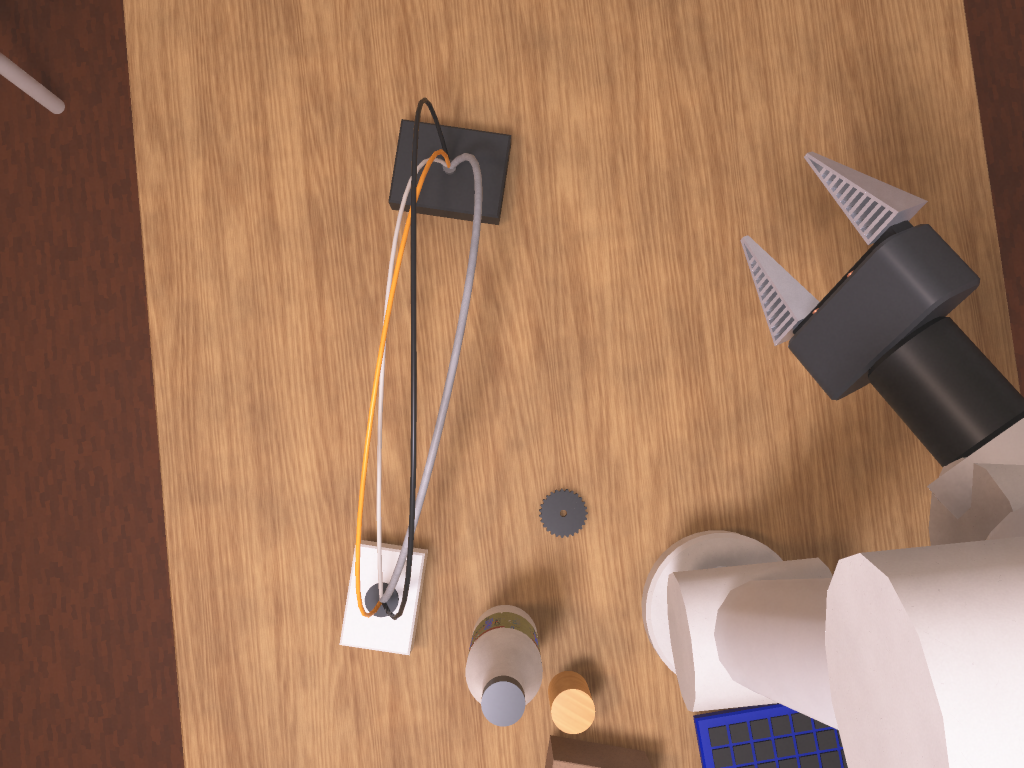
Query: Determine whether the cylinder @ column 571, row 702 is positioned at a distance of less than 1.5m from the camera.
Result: yes
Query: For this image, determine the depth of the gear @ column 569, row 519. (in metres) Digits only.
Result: 0.877
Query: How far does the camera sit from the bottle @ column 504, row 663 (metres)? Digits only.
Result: 0.698
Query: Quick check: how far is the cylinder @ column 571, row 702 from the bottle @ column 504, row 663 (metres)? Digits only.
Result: 0.138
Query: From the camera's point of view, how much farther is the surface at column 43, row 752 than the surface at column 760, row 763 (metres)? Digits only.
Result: 0.802
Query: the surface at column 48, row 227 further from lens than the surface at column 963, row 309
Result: yes
